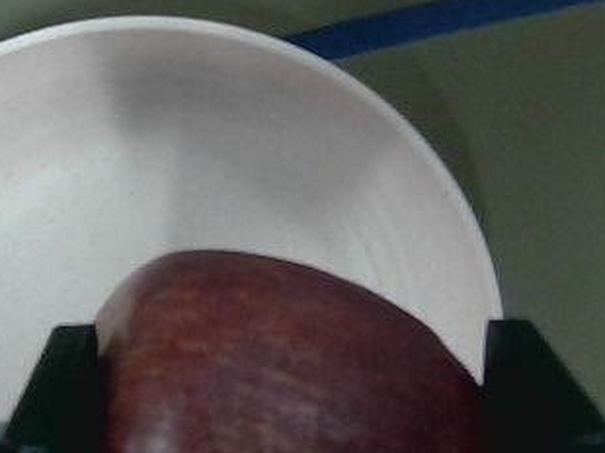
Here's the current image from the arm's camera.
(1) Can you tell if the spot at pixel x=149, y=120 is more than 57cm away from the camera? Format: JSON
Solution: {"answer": false}
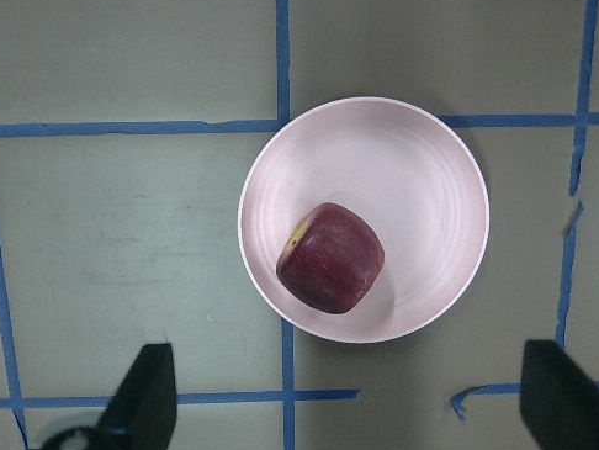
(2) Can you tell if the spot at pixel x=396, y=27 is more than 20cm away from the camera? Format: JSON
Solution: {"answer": true}
